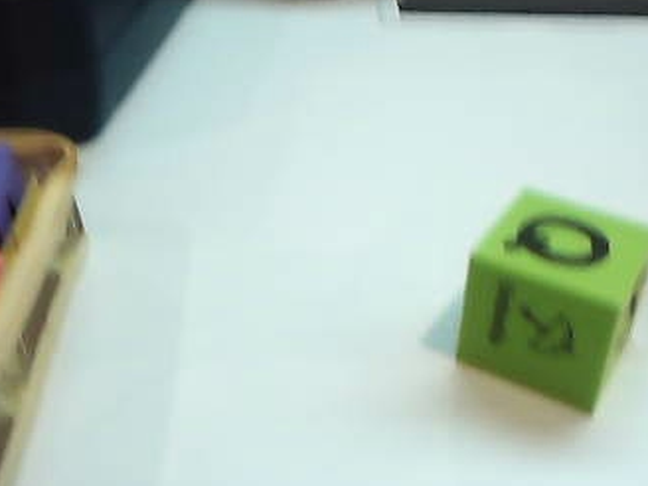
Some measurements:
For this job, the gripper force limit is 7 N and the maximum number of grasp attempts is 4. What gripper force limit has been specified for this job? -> The gripper force limit specified for this job is 7 N.
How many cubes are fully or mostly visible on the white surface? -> One cube
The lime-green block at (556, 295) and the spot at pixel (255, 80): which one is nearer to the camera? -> The lime-green block at (556, 295).
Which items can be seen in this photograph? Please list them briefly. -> A marked cube, part of a basket-like container, dark objects, a white surface
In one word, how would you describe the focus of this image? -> Blurry
